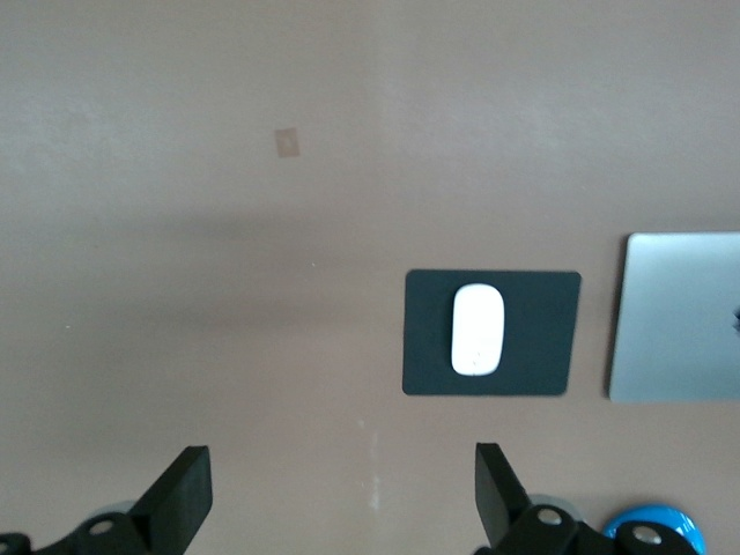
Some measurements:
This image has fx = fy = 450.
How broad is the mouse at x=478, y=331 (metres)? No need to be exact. 0.06 metres
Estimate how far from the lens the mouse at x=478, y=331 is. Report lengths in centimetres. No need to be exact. 53 centimetres
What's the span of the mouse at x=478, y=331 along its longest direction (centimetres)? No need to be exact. 11 centimetres
